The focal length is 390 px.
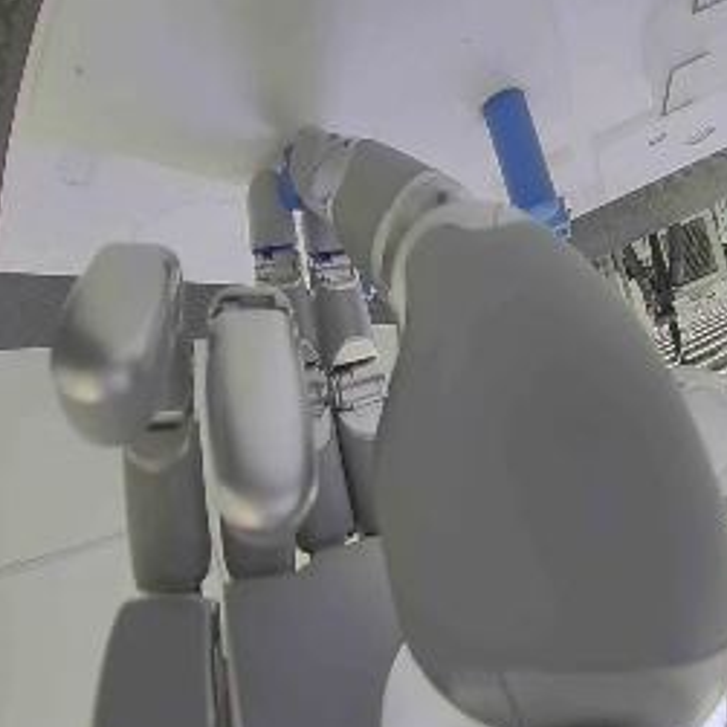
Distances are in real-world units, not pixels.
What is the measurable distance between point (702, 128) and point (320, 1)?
26.1 centimetres

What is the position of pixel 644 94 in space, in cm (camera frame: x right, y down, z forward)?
(13.1, -10.0, 13.3)

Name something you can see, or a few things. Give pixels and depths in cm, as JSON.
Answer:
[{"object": "lone peg", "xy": [519, 154], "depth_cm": 11.2}]

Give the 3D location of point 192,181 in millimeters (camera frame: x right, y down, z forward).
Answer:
(-66, -53, 135)

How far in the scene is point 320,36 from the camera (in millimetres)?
89

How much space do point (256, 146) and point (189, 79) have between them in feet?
0.12

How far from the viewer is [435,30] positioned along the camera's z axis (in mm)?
93

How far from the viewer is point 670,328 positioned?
0.67 metres

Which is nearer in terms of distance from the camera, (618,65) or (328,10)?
(328,10)

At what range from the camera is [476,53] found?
10.4 centimetres

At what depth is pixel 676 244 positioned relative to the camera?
591 mm

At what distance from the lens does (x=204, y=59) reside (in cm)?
8.6

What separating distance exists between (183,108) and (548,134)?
15.8 centimetres

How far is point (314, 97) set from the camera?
0.11 meters

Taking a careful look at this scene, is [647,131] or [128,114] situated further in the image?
[647,131]

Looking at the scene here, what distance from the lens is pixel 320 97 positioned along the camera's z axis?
0.11 meters

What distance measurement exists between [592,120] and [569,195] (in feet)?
0.32

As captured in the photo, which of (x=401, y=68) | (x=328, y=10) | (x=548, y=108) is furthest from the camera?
(x=548, y=108)
